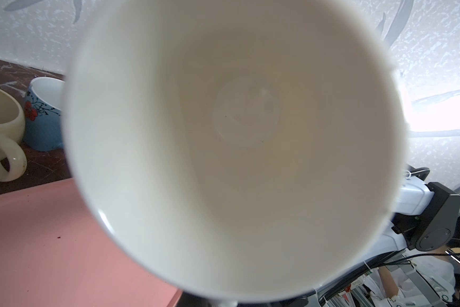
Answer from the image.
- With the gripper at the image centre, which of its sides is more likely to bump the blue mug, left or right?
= left
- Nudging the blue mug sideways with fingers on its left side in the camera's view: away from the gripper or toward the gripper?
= toward the gripper
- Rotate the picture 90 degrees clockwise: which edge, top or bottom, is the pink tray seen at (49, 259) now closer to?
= top
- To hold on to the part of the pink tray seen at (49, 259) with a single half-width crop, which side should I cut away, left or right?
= right
